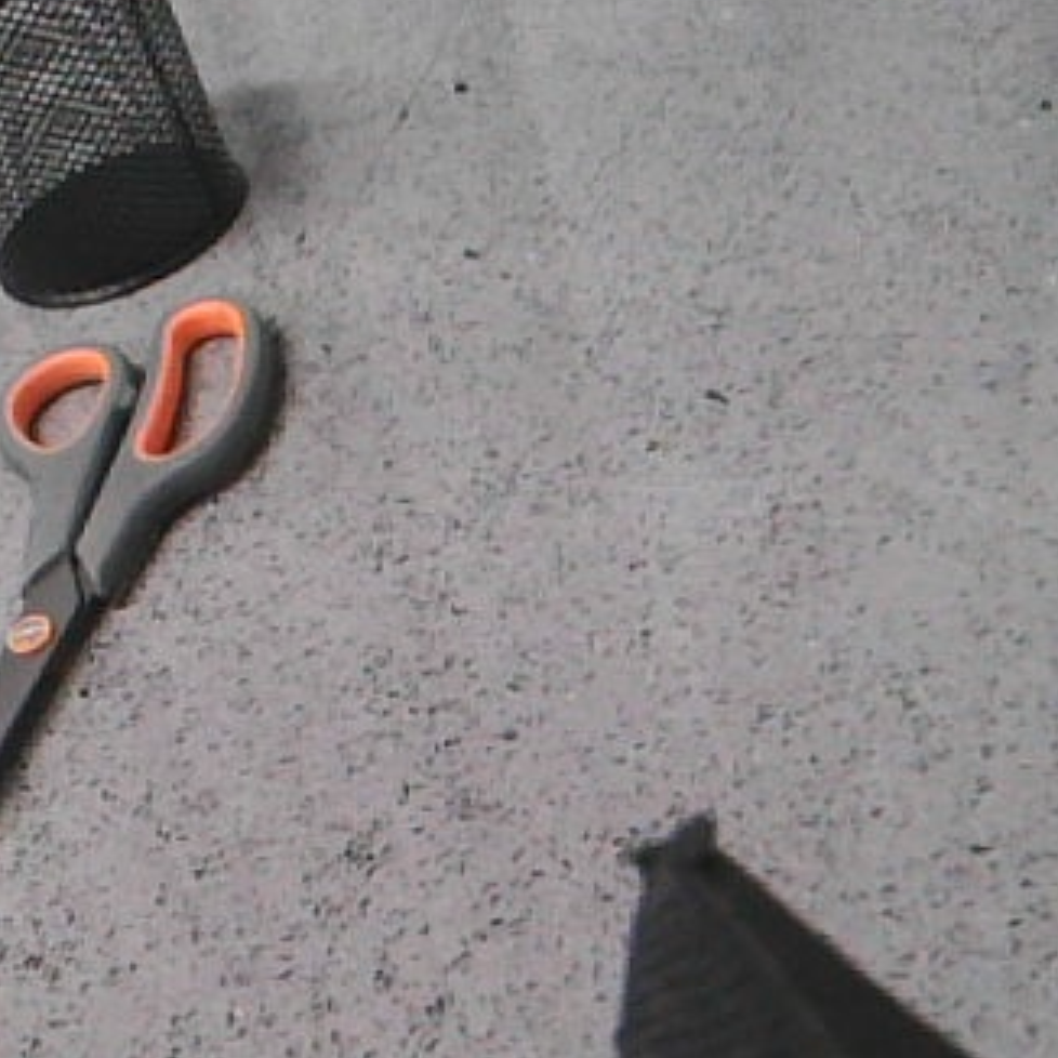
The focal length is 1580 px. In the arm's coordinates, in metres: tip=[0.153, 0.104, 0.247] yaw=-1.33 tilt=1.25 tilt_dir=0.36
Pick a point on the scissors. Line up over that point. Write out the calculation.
Scissors: pixel (128, 472)
Spot straight below the gripper: below the image
Gap right in the image: about -0.088 m
Gap up in the image: about 0.240 m
Image right, in the arm's axes = (cos(yaw), sin(yaw)) = (cos(-1.33), sin(-1.33)) = (0.238, -0.971)
Image up, in the arm's axes = (-sin(yaw), cos(yaw)) = (0.971, 0.238)
Move = gap right * image right + gap up * image up = -0.088 * (0.238, -0.971) + 0.240 * (0.971, 0.238) = (0.212, 0.143) m
Goal = tip + move = (0.153, 0.104) + (0.212, 0.143) = (0.365, 0.247) m
Length of the move = sqrt(0.212^2 + 0.143^2) = 0.256 m
Lined up already (within 0.02 m)? 0.256 >= 0.02, so no
